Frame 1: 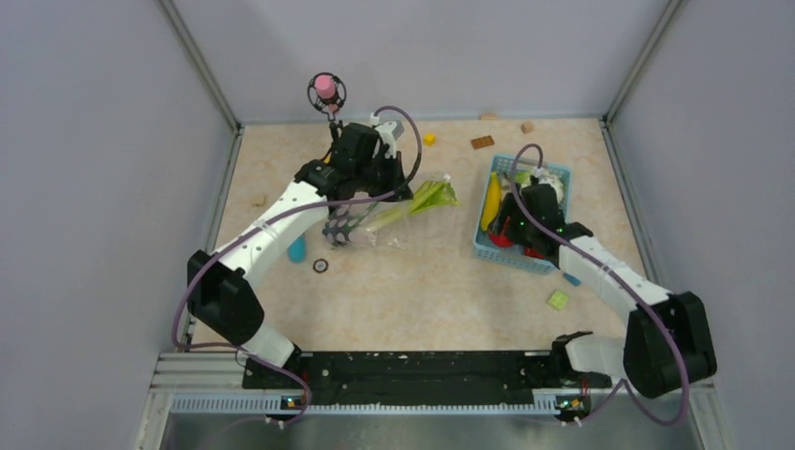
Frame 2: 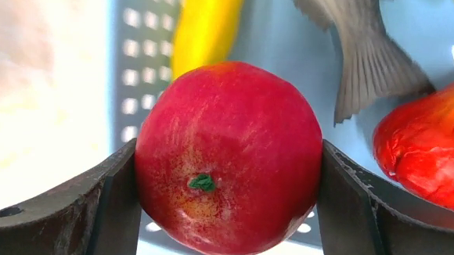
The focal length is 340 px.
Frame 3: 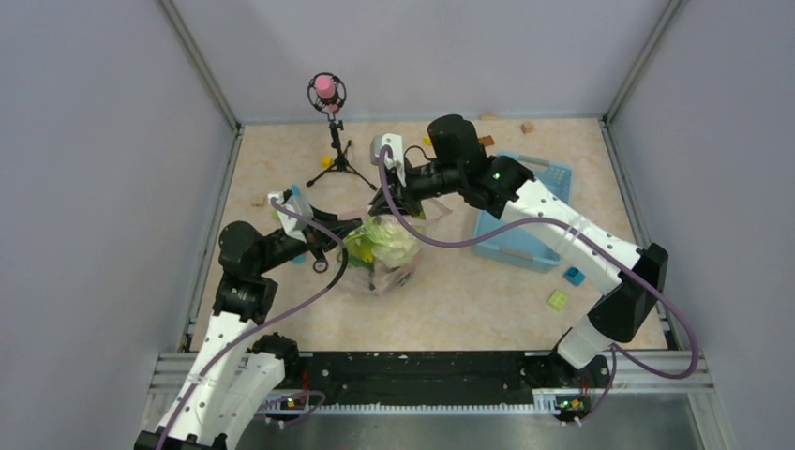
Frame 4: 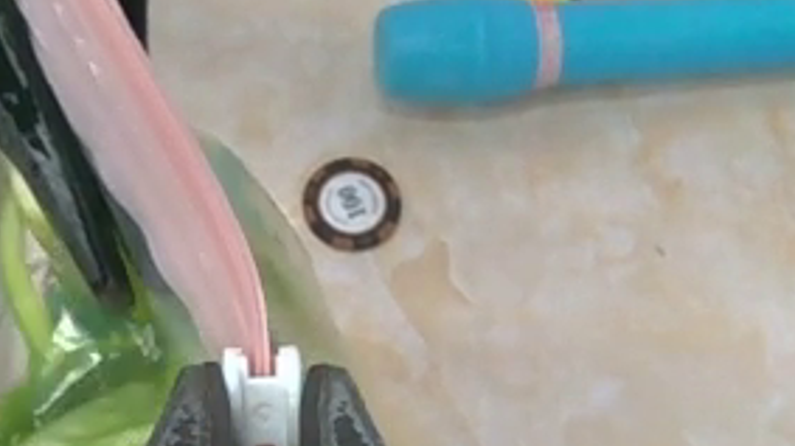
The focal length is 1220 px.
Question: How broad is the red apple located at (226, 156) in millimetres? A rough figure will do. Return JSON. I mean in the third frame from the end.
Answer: {"answer_mm": 67}

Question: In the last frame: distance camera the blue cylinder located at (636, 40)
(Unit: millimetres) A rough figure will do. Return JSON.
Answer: {"answer_mm": 494}

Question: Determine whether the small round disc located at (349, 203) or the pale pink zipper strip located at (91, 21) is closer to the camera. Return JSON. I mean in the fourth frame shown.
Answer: {"answer": "pale pink zipper strip"}

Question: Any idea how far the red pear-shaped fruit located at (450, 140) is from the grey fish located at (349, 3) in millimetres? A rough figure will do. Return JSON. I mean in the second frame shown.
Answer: {"answer_mm": 82}

